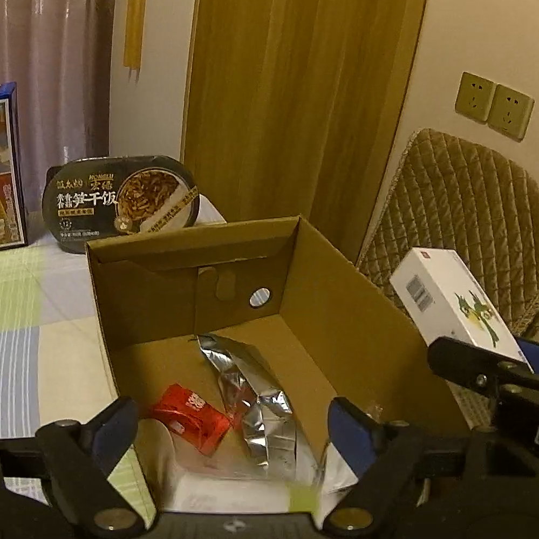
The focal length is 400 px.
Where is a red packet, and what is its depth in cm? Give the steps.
Location: (191, 419)
Endpoints: (160, 396), (221, 440)
Size in the image = √((221 − 160)² + (440 − 396)²) = 75 px
Actual size ≈ 6.6 cm
Depth = focal length × actual size ÷ size in the image = 400 × 6.6 ÷ 75 = 35.2 cm
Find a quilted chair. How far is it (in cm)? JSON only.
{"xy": [474, 222], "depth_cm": 63.6}
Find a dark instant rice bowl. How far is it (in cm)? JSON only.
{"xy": [123, 200], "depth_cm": 50.6}
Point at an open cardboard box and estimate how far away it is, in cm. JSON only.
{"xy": [350, 308], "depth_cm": 35.1}
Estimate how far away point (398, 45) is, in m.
0.673
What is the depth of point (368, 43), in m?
0.647
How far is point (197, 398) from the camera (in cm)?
33.8
